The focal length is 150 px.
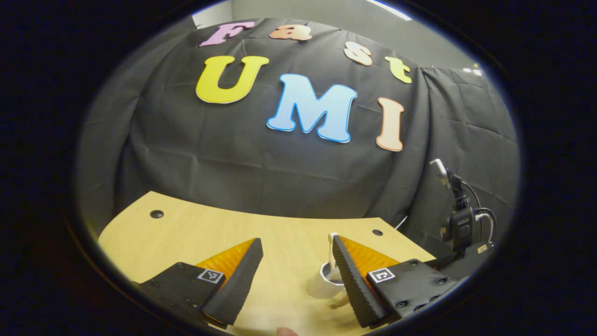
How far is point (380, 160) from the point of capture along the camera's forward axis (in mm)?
782

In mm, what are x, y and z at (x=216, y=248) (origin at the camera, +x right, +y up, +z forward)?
(-248, -261, 345)

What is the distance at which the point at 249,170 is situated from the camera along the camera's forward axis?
0.683 metres

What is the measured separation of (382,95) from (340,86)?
28.3 centimetres

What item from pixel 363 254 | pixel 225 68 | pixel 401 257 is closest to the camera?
pixel 363 254

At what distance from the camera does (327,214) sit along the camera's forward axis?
798 mm

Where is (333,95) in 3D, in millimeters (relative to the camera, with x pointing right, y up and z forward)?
(184, 458, 686)

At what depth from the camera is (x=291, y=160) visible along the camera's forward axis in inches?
28.11

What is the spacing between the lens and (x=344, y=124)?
71.9 cm

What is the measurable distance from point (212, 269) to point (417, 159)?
114.7 cm

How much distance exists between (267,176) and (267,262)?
449 mm

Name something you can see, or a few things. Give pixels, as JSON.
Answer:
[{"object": "cup", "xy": [322, 284]}]

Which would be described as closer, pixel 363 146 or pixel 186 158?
pixel 186 158

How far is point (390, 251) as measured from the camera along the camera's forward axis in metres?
0.455

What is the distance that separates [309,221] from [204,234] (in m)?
0.458

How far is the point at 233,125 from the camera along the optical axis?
63.7cm

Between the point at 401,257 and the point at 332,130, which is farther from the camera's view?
the point at 332,130

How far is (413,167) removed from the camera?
80.1cm
